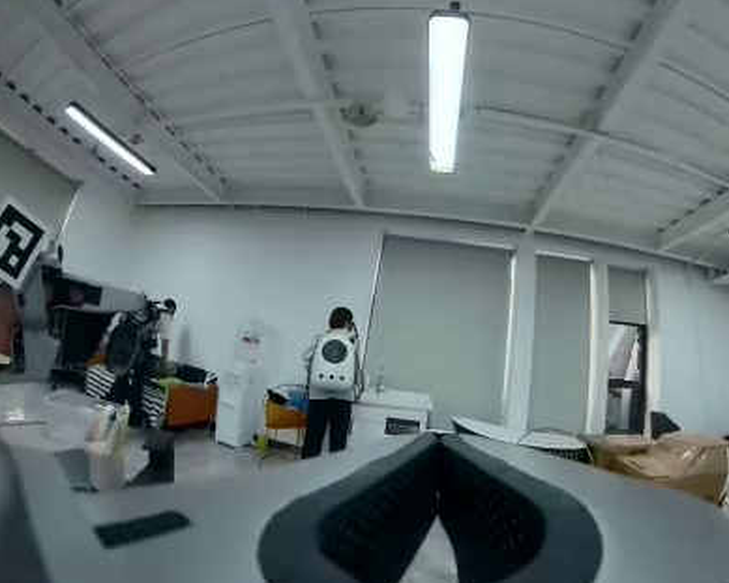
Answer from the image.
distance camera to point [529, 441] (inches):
69
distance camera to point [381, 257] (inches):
122
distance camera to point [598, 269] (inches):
94
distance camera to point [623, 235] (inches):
86
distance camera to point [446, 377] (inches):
104
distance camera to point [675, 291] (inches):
80
